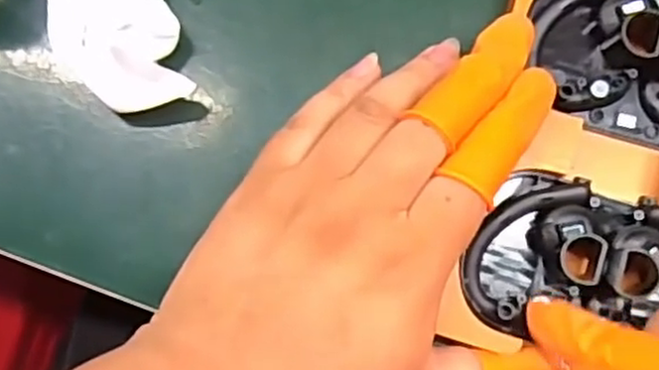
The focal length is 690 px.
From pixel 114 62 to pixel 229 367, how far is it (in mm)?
114

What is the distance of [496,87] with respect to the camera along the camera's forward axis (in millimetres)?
240

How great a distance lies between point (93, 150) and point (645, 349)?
0.659ft

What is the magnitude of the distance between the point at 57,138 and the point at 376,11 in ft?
0.445

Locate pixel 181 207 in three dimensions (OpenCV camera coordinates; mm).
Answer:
(-58, 9, 266)

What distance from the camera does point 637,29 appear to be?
252mm

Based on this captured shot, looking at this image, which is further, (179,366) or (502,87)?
(502,87)

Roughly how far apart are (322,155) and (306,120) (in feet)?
0.060

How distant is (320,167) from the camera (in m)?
0.234

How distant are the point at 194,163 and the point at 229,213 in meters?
0.038

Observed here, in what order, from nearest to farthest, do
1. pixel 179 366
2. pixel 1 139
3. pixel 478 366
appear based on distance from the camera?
pixel 179 366 → pixel 478 366 → pixel 1 139

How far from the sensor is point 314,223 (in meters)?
0.224

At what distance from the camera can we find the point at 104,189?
265mm

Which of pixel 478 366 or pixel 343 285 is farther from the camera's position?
pixel 478 366

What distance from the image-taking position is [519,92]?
0.797ft

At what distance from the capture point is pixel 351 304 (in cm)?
21.4

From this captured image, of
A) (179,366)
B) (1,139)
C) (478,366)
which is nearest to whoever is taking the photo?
(179,366)

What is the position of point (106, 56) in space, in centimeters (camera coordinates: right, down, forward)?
(-8.0, -4.6, 24.2)

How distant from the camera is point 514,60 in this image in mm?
242

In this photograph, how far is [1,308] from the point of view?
0.567 m

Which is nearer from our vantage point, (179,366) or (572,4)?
(179,366)

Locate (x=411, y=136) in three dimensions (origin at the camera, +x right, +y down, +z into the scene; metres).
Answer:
(0.026, -0.016, 0.229)

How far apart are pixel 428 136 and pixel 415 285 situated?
0.048 meters
